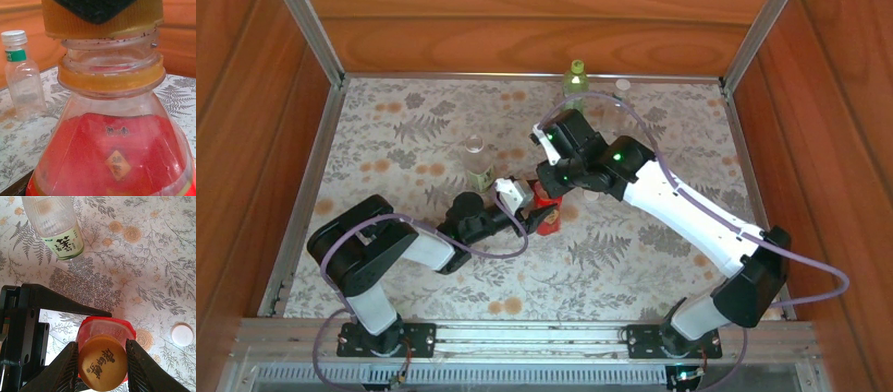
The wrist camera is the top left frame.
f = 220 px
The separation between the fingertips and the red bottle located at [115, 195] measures 3.4 cm.
